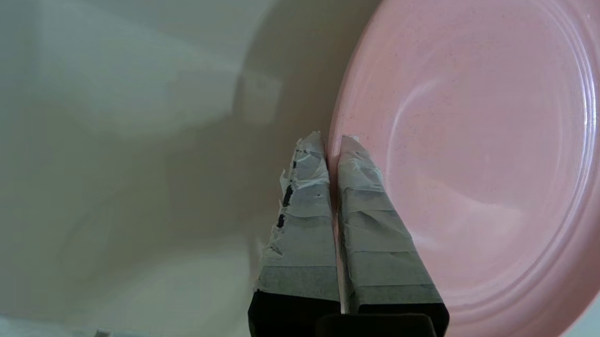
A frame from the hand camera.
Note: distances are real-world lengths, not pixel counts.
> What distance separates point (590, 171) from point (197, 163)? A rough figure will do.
9 in.
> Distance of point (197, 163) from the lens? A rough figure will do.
6 in.
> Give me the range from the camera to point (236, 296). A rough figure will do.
6 in.
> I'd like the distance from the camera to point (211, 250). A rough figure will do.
6 in.
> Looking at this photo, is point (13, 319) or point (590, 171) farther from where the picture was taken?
Point (590, 171).
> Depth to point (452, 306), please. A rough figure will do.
7 in.
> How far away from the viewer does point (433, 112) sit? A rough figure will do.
7 in.
